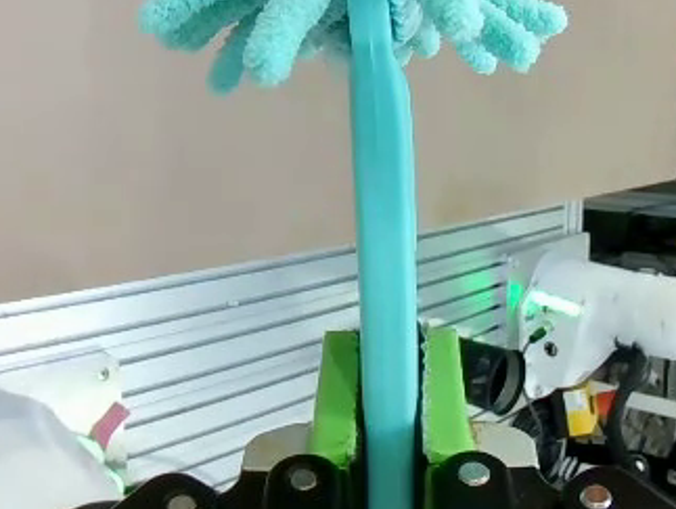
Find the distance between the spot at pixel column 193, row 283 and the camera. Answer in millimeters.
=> ~671 millimeters.
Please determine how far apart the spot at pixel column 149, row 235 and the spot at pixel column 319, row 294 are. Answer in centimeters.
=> ~34 centimeters.
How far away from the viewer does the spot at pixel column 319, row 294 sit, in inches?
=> ~31 inches.
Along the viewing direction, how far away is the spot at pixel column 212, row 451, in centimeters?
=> ~71 centimeters.
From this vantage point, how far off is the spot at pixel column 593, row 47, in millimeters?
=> ~848 millimeters.
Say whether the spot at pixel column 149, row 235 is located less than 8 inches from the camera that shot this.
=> Nope.
